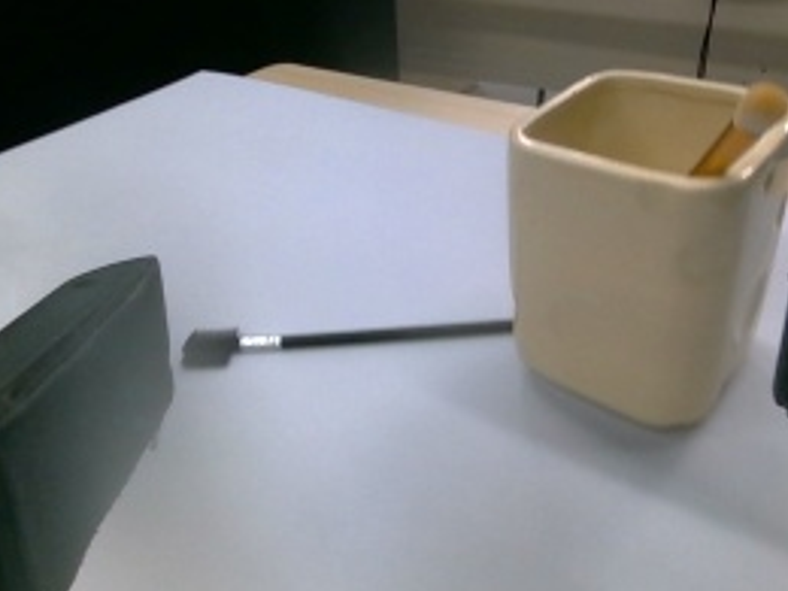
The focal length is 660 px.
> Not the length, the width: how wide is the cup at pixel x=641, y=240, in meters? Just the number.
0.092
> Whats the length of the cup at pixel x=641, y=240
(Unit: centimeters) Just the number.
13.2
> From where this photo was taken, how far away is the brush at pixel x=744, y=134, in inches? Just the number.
8.6
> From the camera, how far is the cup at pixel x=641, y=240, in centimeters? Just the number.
20.6
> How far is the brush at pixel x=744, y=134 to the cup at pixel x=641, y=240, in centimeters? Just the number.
5.4
